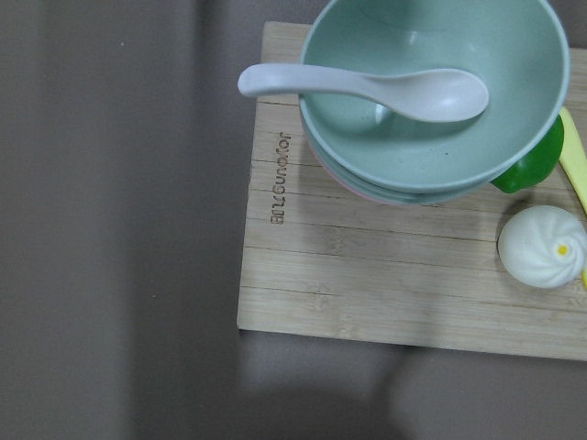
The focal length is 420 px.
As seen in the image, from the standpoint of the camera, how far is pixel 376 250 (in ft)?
1.069

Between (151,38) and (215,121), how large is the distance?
0.083 metres

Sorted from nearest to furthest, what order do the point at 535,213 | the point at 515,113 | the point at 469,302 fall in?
the point at 515,113, the point at 535,213, the point at 469,302

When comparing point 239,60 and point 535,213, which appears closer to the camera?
point 535,213

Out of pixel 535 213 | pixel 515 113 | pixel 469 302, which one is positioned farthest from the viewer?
pixel 469 302

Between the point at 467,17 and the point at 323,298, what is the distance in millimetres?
212

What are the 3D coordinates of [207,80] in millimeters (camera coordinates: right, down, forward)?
(-69, -110, 337)

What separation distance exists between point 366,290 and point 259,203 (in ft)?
0.347

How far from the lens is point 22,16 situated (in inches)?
13.38

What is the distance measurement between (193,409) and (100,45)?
0.986 ft

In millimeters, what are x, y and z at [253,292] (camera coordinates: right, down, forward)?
(-32, 57, 327)

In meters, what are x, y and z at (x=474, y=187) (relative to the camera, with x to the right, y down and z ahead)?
(0.094, -0.016, 0.221)

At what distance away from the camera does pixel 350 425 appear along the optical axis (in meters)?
0.336

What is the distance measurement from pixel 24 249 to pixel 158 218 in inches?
4.41

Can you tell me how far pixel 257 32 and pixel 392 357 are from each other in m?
0.279

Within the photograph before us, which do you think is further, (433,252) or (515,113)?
(433,252)

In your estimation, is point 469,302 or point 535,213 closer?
point 535,213

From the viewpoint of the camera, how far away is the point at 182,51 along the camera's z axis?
337 mm

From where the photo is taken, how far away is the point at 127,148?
0.339 metres

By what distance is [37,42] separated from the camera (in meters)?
0.340

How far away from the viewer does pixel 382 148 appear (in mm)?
267

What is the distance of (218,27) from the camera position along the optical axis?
0.337 m

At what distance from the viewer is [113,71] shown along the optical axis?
1.111 ft
